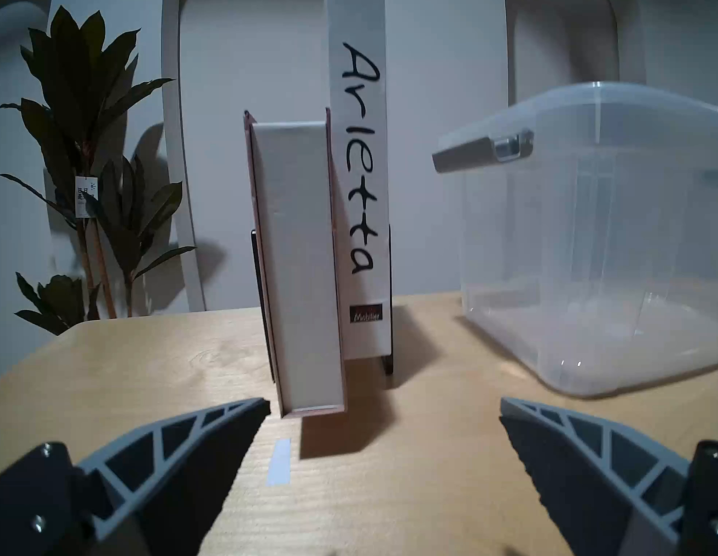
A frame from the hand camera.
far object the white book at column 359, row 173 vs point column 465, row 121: Point column 465, row 121.
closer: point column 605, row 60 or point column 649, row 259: Point column 649, row 259.
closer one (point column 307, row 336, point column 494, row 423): Point column 307, row 336.
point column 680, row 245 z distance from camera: 23 cm.
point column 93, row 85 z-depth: 93 cm.
